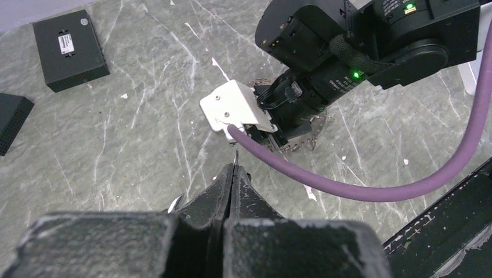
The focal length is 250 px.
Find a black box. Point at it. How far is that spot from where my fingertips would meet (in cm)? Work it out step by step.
Where the fingertips would meet: pixel (235, 170), depth ≈ 14.9 cm
Black box: pixel (74, 65), depth ≈ 44.3 cm
Forward = object depth − fingertip depth = 44.3 − 14.9 = 29.4 cm
Right of the fingertips ≈ -29.9 cm
Down from the fingertips ≈ -15.3 cm
Straight-line distance = √(forward² + right² + down²) = √(29.4² + (-29.9)² + (-15.3)²) = 44.6 cm
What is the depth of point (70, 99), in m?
0.442
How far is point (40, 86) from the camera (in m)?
0.451
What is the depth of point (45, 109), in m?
0.432
